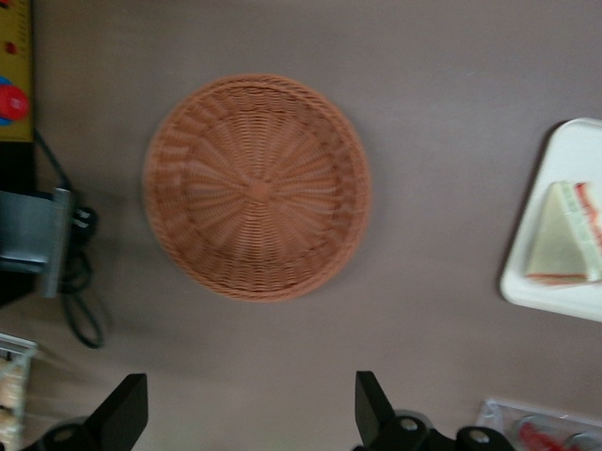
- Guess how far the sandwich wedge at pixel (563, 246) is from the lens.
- 19.8 inches
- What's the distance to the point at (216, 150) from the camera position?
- 19.6 inches
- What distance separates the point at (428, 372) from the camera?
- 22.6 inches
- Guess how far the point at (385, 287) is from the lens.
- 21.5 inches
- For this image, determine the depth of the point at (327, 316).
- 22.1 inches
